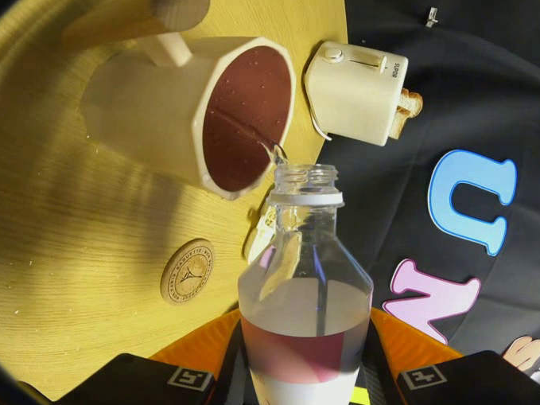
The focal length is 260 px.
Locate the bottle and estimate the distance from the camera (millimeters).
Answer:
(304, 301), 93 millimeters

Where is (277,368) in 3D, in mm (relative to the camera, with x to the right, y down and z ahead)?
(0, 85, 94)

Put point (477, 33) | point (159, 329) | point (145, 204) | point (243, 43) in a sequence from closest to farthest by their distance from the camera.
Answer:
point (243, 43) < point (145, 204) < point (159, 329) < point (477, 33)

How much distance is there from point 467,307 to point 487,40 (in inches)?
43.76

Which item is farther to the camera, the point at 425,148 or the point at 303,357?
the point at 425,148

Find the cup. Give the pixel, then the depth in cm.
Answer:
(192,114), 8.1 cm

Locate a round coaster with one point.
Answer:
(187, 271)

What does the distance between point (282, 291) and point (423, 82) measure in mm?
902

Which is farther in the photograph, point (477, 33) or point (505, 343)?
point (477, 33)

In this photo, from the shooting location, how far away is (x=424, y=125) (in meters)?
0.65

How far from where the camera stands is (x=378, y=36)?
0.71 m

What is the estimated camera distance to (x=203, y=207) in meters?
0.27

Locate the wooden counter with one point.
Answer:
[56,238]

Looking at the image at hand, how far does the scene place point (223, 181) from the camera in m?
0.11

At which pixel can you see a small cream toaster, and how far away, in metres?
[357, 93], 0.346 metres

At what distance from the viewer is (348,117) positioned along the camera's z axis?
0.42 m

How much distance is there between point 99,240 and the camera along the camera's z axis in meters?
0.16

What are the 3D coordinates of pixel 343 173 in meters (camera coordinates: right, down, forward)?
(0.203, -0.091, 0.697)

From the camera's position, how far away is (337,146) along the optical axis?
0.71 metres

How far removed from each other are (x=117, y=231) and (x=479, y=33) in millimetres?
1225

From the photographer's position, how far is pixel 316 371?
89mm

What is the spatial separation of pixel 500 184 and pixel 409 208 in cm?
33.2
